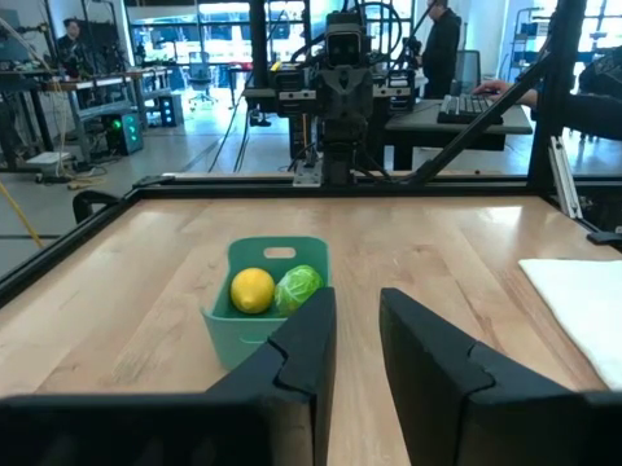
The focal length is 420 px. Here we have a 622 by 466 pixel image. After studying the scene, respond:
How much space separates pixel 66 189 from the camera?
3594 millimetres

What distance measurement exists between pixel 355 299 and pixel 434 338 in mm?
370

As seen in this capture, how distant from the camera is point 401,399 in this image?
0.087 m

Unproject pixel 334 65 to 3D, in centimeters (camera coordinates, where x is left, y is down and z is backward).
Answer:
(-3.2, -22.4, -56.2)

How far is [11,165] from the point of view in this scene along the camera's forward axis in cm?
392.7

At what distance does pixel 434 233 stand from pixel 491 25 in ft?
15.379

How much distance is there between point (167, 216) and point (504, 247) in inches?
19.92

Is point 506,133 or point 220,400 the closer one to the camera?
point 220,400

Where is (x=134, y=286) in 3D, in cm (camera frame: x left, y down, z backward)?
(20.0, 6.1, -48.0)

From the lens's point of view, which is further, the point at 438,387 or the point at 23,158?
the point at 23,158

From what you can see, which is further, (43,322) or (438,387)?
(43,322)

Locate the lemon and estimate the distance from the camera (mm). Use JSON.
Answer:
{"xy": [250, 290], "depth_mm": 387}

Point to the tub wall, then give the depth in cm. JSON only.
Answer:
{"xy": [235, 330], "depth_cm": 32.0}

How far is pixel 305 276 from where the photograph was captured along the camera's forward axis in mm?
386

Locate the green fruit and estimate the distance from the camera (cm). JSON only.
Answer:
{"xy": [298, 286], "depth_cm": 37.9}

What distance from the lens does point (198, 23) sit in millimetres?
4460

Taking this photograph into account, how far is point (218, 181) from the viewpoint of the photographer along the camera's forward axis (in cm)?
81.8

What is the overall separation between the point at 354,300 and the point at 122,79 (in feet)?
15.053

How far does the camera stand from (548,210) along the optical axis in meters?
0.668

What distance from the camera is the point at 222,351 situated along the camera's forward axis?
0.336 m
